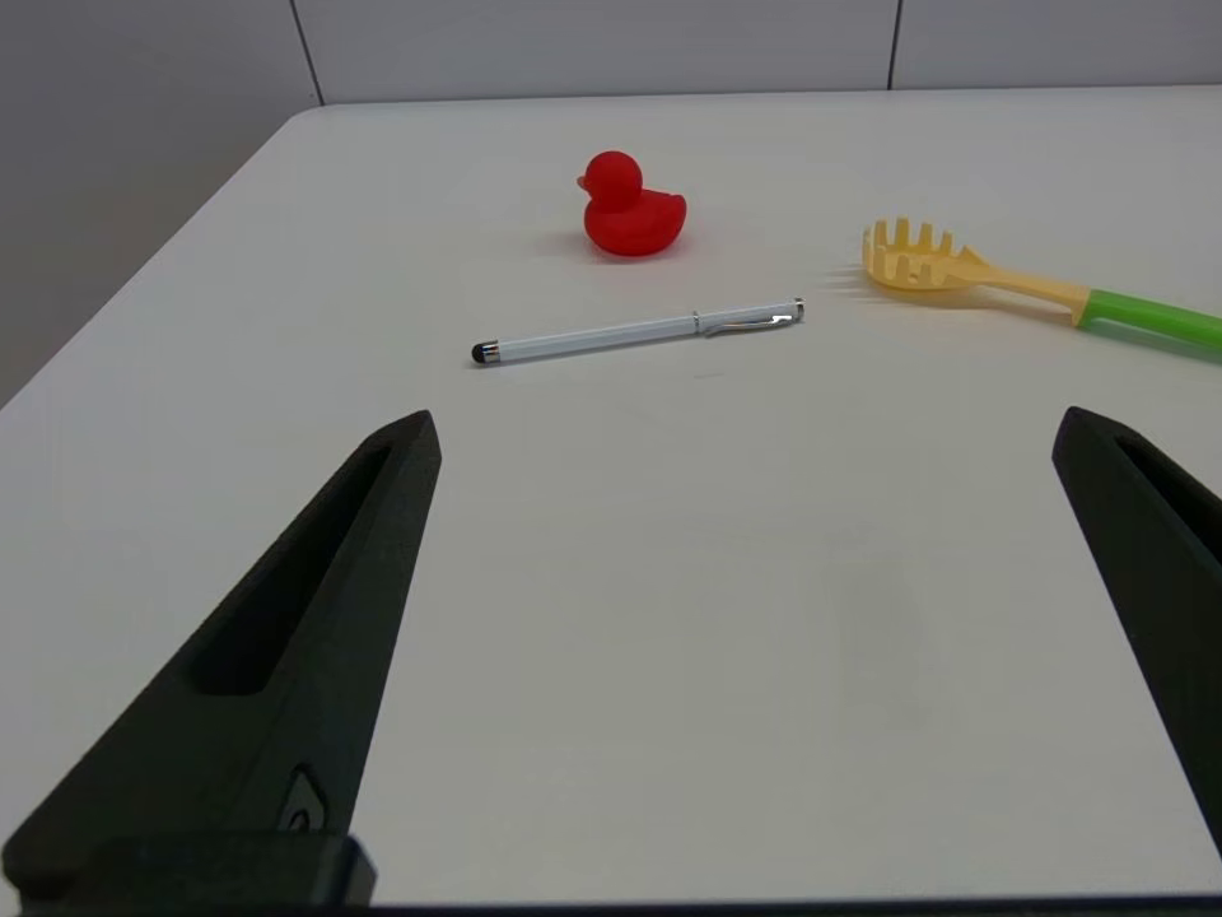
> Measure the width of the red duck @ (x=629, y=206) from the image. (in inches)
About 1.4 in.
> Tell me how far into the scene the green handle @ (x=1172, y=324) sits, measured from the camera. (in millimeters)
Looks like 327 mm.
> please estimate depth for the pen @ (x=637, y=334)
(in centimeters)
34.2 cm, roughly.
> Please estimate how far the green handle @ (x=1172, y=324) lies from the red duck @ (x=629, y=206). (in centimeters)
I get 24.1 cm.
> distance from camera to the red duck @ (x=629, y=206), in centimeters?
The camera is 39.1 cm from the red duck @ (x=629, y=206).
